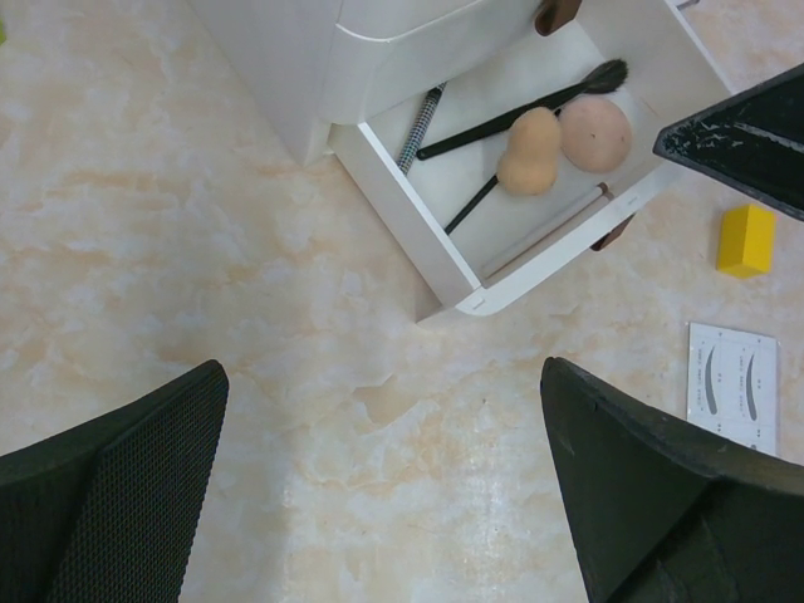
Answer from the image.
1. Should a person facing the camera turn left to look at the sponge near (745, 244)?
yes
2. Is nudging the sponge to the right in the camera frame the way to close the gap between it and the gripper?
no
